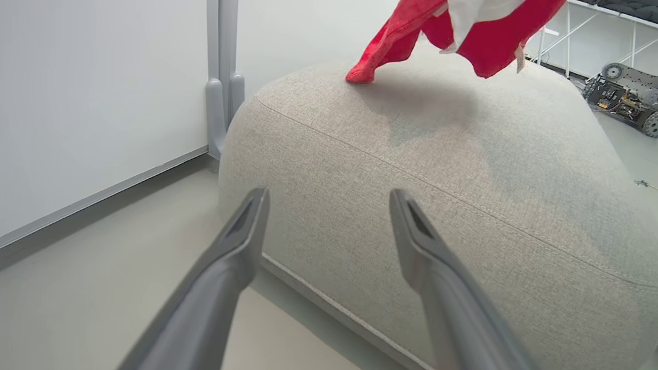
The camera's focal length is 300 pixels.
- measured depth of the white wall at (49, 92): 38.3 cm
- farther one between the spot at (597, 263) and the spot at (591, 92): the spot at (591, 92)
- est. distance the spot at (208, 82) to the white wall at (49, 92): 28.1 cm
